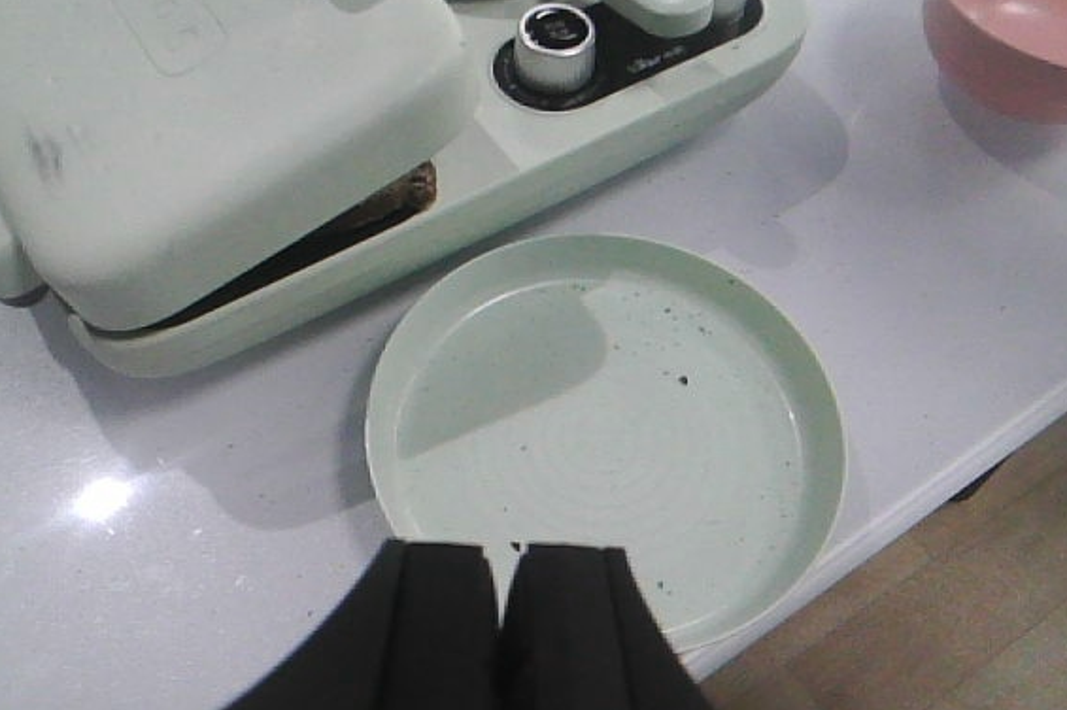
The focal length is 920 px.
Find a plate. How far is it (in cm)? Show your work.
Position in the image: (593, 389)
Edge pixels: (384, 350), (836, 504)
Apparent size = sqrt((836 - 384)^2 + (504 - 350)^2) = 478 px
True size: about 18.4 cm
Distance from the camera = focal length * true size / apparent size = 920 * 18.4 / 478 = 35.4 cm
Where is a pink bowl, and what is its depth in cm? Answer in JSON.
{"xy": [977, 27], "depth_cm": 41.5}
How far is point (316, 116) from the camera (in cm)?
30.3
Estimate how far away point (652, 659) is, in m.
0.09
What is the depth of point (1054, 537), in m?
1.15
